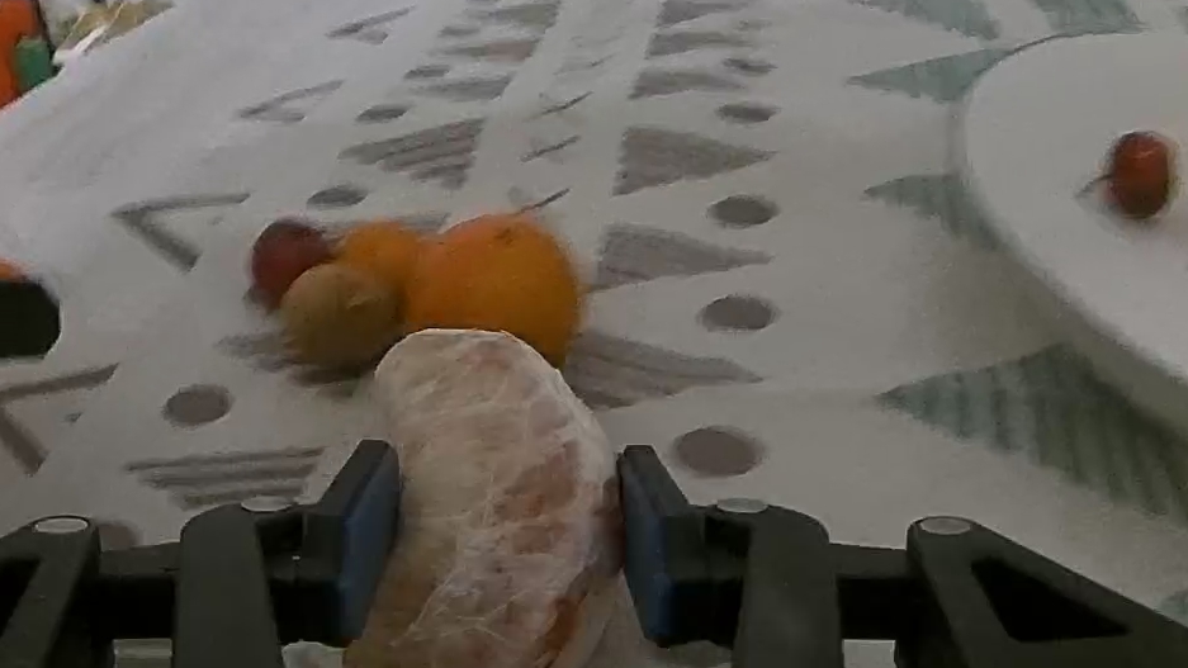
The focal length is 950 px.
(1) Turn the picture a full 360 degrees. Is the yellow-green fruit seen at (340, 317) now to the left or right of the small dark red fruit seen at (1142, 162)?
Solution: Left.
(2) After a horizontal mirror of the image, is the small dark red fruit seen at (1142, 162) found to the left or right of the yellow-green fruit seen at (340, 317)?
Solution: Left.
